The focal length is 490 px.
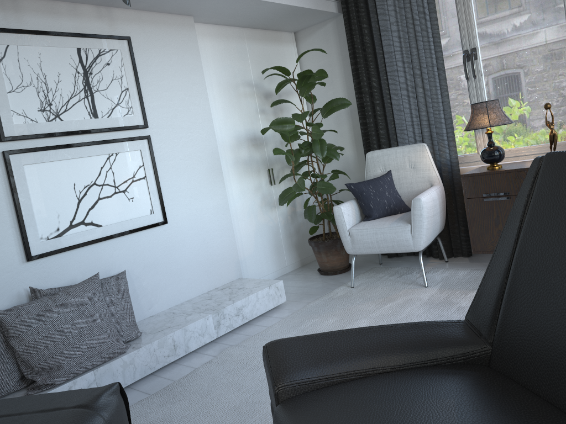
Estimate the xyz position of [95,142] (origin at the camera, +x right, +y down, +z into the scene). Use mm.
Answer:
(-982, -264, 2570)

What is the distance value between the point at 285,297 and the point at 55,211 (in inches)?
55.4

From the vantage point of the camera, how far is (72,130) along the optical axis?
2.49 metres

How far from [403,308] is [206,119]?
1672 millimetres

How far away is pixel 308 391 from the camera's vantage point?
1163 mm

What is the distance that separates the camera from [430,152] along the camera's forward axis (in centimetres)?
333

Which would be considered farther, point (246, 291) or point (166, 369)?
point (246, 291)

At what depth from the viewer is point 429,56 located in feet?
10.7

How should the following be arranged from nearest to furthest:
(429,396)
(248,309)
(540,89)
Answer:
(429,396) < (248,309) < (540,89)

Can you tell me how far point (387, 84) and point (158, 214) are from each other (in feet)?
6.04

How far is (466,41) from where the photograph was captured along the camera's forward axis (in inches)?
126

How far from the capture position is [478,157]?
10.8 feet

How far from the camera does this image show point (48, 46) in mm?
2429

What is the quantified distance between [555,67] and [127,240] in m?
2.69

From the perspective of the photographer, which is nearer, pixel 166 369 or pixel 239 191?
pixel 166 369

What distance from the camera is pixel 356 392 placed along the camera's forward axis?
111cm

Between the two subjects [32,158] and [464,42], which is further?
[464,42]

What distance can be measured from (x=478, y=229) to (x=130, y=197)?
2006 mm

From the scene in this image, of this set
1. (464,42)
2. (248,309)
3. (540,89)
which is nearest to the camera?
(248,309)

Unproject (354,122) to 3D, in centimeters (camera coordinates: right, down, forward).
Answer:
(56, -55, 387)

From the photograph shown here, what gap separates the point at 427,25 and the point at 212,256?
6.81 feet

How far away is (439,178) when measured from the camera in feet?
10.7

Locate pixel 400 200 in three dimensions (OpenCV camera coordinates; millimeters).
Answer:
(762, 54, 3179)
